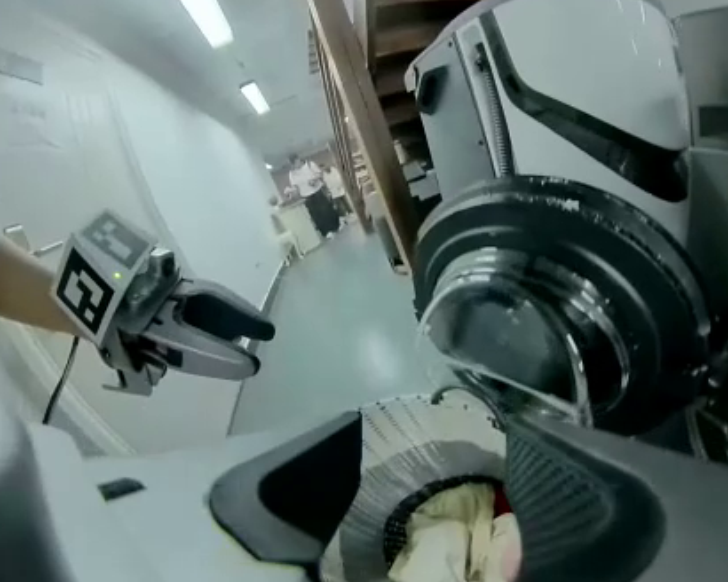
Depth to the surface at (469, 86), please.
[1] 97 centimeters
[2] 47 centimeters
2

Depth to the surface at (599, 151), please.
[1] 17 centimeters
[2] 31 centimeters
2

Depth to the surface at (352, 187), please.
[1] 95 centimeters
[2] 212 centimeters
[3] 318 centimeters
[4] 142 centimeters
3

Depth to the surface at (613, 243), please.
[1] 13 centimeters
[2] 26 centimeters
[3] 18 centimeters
3

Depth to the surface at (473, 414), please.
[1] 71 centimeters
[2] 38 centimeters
2

